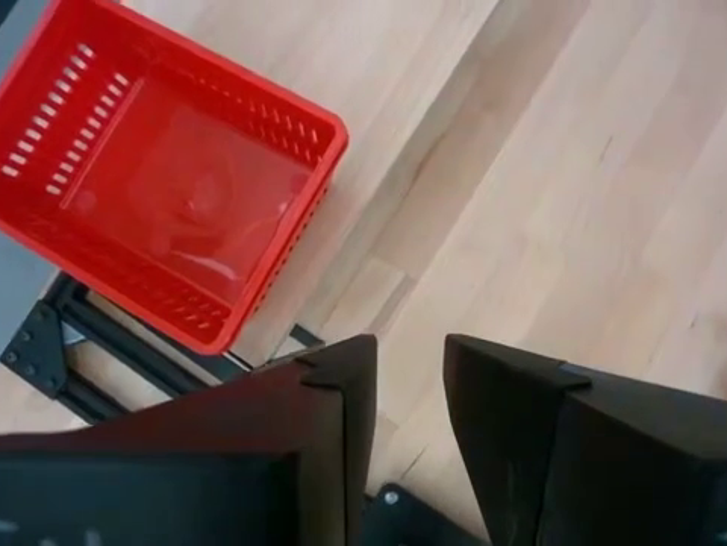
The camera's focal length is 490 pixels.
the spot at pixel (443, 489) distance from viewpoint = 0.39 m
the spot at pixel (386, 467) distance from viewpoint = 0.40 m
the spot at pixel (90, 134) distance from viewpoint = 0.27 m
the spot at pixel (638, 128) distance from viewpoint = 0.44 m
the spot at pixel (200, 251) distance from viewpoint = 0.27 m
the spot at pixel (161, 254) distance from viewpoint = 0.27 m
